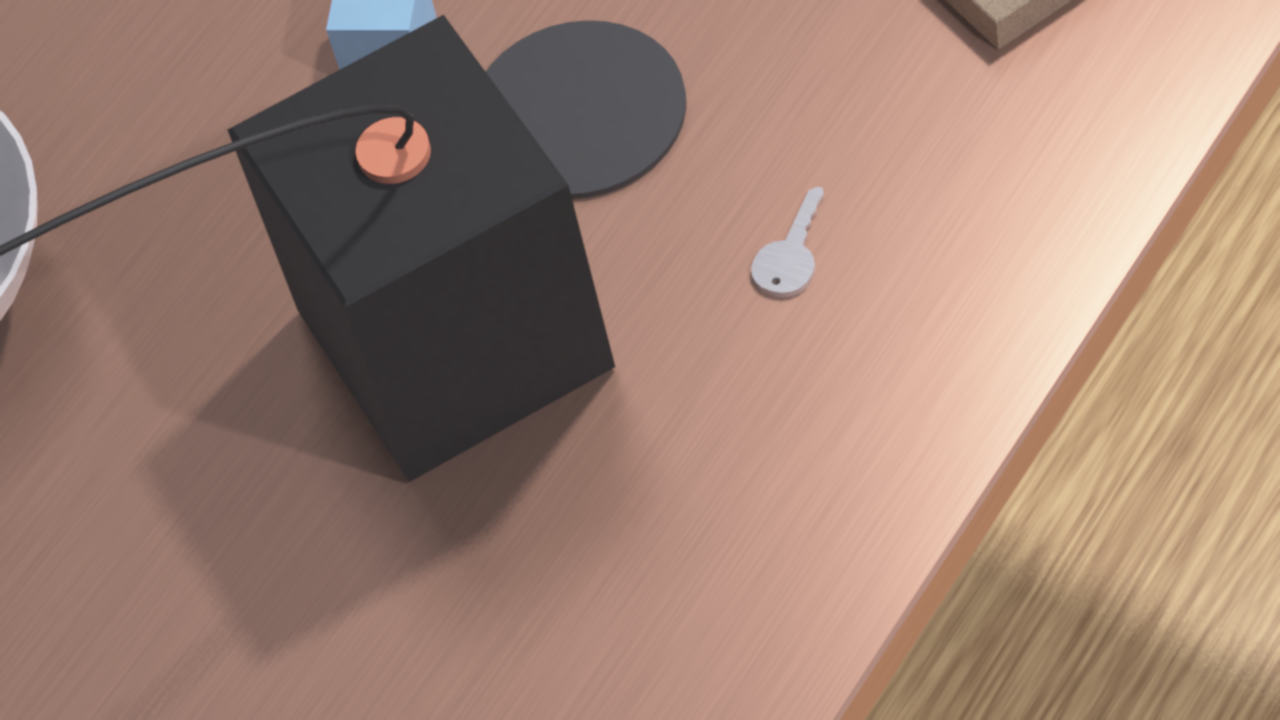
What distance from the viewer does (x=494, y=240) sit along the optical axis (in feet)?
4.565

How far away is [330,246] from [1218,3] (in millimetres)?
443

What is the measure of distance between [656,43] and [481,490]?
9.65 inches

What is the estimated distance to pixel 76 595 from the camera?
1.478 metres

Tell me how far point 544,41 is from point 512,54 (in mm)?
16

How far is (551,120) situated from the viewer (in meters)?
1.579

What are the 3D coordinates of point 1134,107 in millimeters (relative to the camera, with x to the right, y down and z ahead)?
(221, -113, 1543)

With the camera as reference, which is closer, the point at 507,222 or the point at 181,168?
the point at 181,168

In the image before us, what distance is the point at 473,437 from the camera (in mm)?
1484

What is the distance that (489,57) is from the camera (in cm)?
160.9

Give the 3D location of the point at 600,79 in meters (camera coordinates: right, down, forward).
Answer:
(-0.018, -0.129, 1.588)

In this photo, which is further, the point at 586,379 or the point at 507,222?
the point at 586,379

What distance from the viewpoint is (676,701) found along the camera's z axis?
1.410 metres

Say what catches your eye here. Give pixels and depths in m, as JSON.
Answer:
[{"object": "coaster", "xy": [594, 100], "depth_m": 1.582}]

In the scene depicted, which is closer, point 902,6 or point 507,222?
point 507,222

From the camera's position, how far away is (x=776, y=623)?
4.672 ft

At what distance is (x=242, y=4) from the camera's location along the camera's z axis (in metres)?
1.647
